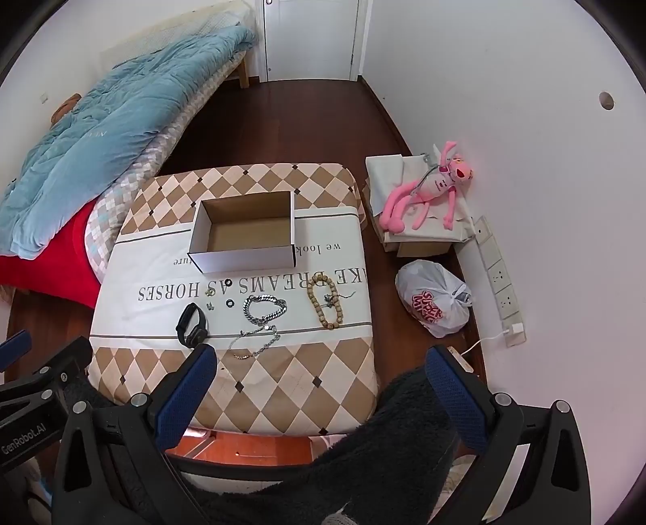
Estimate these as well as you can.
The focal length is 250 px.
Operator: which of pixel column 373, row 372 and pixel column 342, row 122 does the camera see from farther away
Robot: pixel column 342, row 122
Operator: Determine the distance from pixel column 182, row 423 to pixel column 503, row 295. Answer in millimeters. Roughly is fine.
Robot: 844
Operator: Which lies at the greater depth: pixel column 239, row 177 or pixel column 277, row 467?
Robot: pixel column 239, row 177
